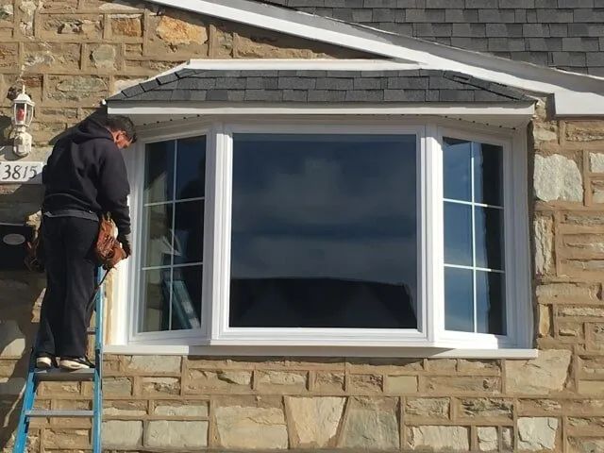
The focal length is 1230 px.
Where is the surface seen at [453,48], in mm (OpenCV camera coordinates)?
(977, -1147, 7945)

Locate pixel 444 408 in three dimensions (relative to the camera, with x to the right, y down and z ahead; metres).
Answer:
(0.86, 1.09, 7.41)

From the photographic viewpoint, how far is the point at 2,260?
25.4 ft

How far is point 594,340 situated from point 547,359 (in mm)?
307

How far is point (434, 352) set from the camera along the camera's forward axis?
747cm

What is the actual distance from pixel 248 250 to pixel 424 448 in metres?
1.63

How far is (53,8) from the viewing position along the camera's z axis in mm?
8188

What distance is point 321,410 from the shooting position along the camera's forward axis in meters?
7.41

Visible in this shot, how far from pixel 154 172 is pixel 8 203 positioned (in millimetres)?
948

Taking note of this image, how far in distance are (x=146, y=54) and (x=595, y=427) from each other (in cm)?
369

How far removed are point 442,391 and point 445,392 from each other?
23mm

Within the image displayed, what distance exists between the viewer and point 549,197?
7719 mm

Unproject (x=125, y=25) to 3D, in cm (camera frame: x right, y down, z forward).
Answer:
(-117, -133, 813)

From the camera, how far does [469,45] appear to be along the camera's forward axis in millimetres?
7977

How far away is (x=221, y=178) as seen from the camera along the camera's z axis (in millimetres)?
7727

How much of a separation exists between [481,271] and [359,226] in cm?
83

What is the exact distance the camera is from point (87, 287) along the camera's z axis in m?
7.12

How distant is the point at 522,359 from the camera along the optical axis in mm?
7480
